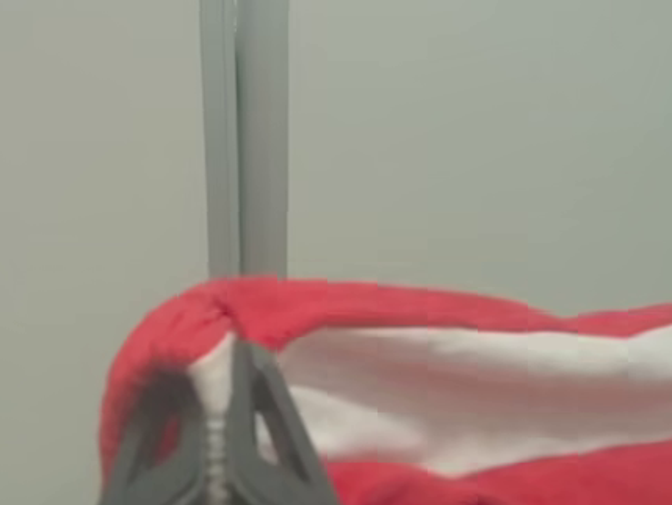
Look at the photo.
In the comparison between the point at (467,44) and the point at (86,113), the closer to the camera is the point at (86,113).
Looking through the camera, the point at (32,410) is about 20.5in away.
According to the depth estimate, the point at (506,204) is 28.0in from the camera.
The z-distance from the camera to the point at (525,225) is 28.7in.
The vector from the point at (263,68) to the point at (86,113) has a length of 5.8in.
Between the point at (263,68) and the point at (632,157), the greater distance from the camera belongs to the point at (632,157).
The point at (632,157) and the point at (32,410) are 23.3in apart.
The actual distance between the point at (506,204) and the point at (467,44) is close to 5.6in.
